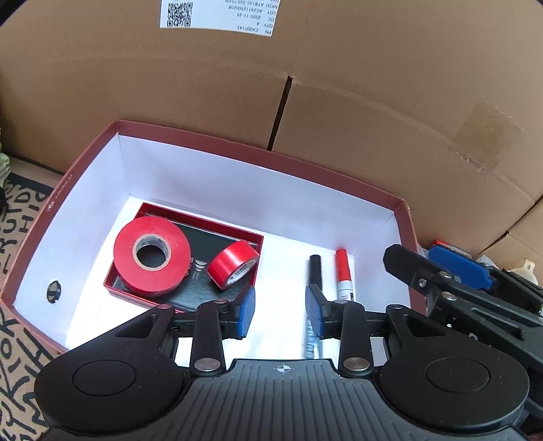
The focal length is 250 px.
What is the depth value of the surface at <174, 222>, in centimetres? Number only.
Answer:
25.2
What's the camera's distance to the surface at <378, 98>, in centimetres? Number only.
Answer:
15.6
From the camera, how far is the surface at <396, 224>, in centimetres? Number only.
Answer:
23.0
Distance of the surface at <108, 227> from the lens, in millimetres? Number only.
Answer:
218
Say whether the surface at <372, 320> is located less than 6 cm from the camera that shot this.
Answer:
no
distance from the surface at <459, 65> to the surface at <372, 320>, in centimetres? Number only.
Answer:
17.9
